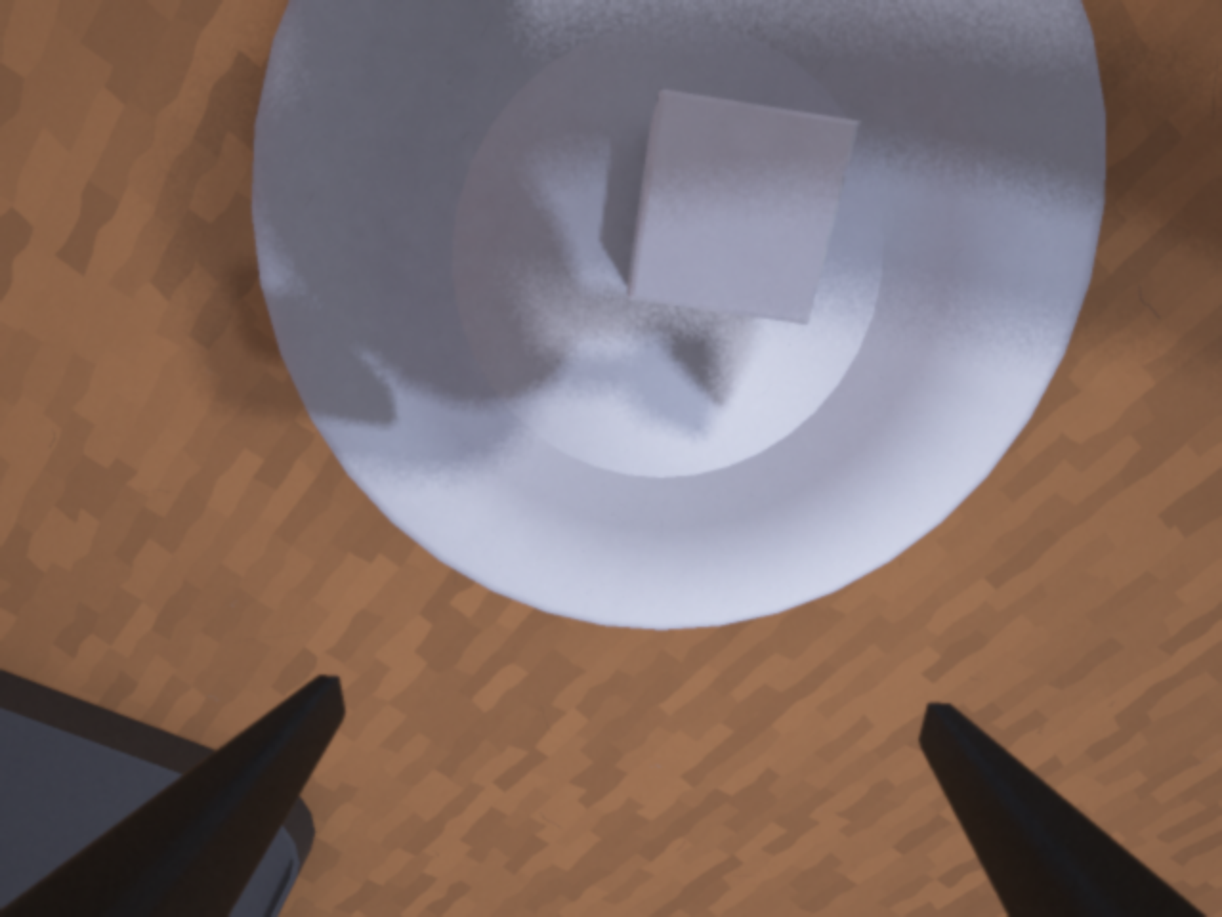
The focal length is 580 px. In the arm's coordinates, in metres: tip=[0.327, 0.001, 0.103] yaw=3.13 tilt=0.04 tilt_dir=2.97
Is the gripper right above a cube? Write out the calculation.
Cube: at (737, 207)
Where the gripper would land: (622, 477)
Offset right in the image ≈ 0.025 m
Offset up in the image ≈ 0.087 m
Image right, in the arm's axes = (cos(yaw), sin(yaw)) = (cos(3.13), sin(3.13)) = (-1.000, 0.012)
Image up, in the arm's axes = (-sin(yaw), cos(yaw)) = (-0.012, -1.000)
Move = offset right × image right + offset up × image up = 0.025 × (-1.000, 0.012) + 0.087 × (-0.012, -1.000) = (-0.026, -0.087) m
Goal = tip + move = (0.327, 0.001) + (-0.026, -0.087) = (0.301, -0.086) m
Distance to move = √((-0.026)² + (-0.087)²) = 0.091 m
Lined up (within 0.02 m)? 0.091 ≥ 0.02, so no
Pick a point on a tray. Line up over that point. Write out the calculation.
Tray: at (102, 789)
Where the gripper would land: (622, 477)
Offset right in the image ≈ -0.238 m
Offset up in the image ≈ -0.161 m
Image right, in the arm's axes = (cos(yaw), sin(yaw)) = (cos(3.13), sin(3.13)) = (-1.000, 0.012)
Image up, in the arm's axes = (-sin(yaw), cos(yaw)) = (-0.012, -1.000)
Move = offset right × image right + offset up × image up = -0.238 × (-1.000, 0.012) + (-0.161) × (-0.012, -1.000) = (0.240, 0.158) m
Goal = tip + move = (0.327, 0.001) + (0.240, 0.158) = (0.567, 0.159) m
Distance to move = √(0.240² + 0.158²) = 0.287 m
Lined up to begin with (within 0.02 m)? 0.287 ≥ 0.02, so no
